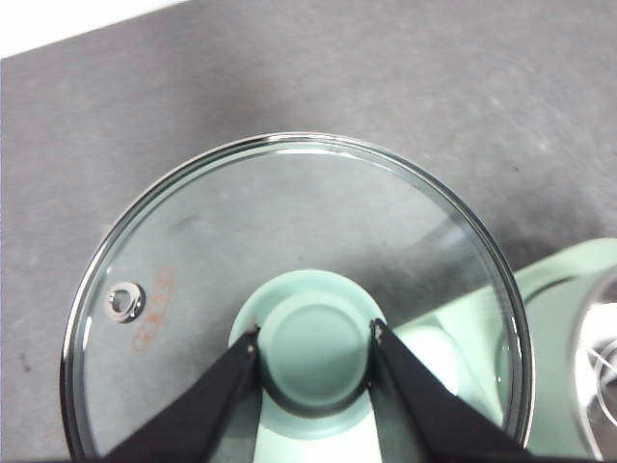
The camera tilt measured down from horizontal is 74 degrees.
